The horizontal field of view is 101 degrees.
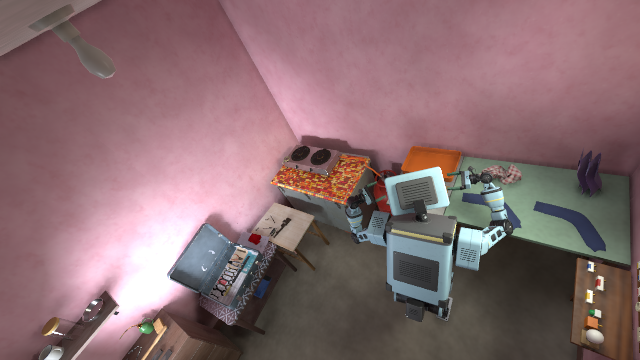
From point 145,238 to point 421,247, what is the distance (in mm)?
2001

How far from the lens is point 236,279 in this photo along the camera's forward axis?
244.9 cm

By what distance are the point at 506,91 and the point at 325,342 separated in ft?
7.82

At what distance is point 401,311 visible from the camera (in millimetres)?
2301

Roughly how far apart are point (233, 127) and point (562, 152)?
2.52 meters

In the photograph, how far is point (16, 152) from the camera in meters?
1.44

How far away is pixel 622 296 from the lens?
1.28 m

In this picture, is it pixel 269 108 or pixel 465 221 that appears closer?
pixel 465 221

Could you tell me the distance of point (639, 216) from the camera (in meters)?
1.40

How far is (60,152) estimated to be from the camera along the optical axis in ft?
5.17

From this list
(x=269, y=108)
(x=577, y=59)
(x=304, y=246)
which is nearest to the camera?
(x=577, y=59)

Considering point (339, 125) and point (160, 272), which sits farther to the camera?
point (339, 125)

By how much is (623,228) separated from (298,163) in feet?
7.66

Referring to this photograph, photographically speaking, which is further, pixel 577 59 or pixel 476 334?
pixel 476 334

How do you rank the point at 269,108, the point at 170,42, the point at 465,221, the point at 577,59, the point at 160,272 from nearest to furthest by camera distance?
the point at 577,59 < the point at 465,221 < the point at 170,42 < the point at 160,272 < the point at 269,108

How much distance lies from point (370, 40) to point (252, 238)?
2.03m

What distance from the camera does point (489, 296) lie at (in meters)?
2.14

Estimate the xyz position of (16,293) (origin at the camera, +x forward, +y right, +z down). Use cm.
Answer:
(154.1, -176.9, 66.1)

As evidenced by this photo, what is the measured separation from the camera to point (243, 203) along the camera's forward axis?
9.033 feet

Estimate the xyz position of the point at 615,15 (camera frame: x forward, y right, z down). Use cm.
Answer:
(112.7, 126.0, -70.1)

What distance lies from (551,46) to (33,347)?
11.190ft

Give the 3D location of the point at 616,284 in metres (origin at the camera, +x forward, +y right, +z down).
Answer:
(1.319, 1.479, 0.521)

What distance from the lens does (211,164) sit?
2378 millimetres
